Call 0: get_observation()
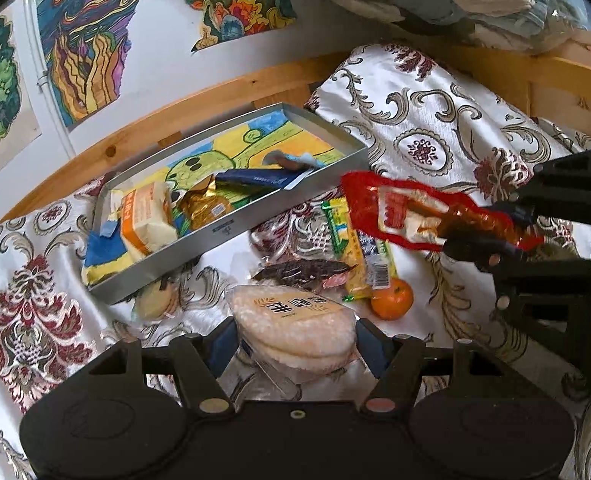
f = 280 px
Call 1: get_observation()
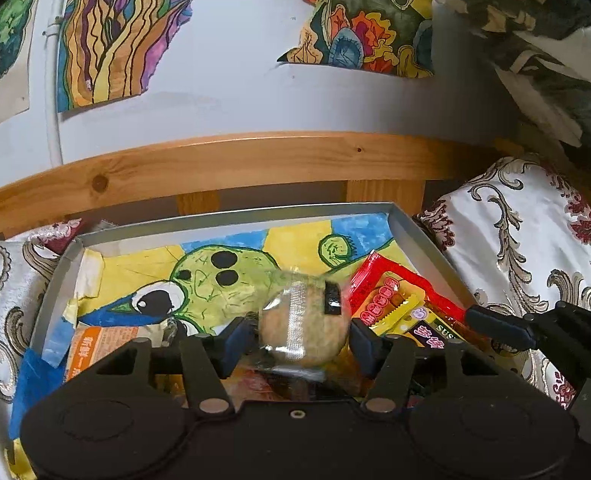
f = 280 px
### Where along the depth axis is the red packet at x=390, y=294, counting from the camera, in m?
Depth: 0.219 m.

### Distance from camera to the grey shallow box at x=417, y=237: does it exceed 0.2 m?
yep

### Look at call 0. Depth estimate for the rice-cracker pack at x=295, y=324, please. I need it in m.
Around 0.128 m.

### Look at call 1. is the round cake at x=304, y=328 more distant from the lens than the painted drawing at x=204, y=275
nope

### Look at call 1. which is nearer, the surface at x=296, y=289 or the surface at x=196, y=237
The surface at x=296, y=289 is the nearer one.

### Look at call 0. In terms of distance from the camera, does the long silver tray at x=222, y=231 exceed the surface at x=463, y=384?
yep

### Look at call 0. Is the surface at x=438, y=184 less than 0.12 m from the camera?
nope

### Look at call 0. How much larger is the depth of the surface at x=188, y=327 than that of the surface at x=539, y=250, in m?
0.115 m more distance.

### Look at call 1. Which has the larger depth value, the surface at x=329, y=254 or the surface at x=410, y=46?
I'd go with the surface at x=410, y=46.

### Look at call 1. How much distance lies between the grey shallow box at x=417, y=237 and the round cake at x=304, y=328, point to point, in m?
0.186 m

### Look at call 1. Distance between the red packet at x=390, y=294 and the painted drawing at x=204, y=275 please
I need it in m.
It comes to 0.162 m.

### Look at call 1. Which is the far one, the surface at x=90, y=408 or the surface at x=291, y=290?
The surface at x=291, y=290 sits farther back.

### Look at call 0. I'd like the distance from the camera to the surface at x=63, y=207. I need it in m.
0.310 m, roughly.

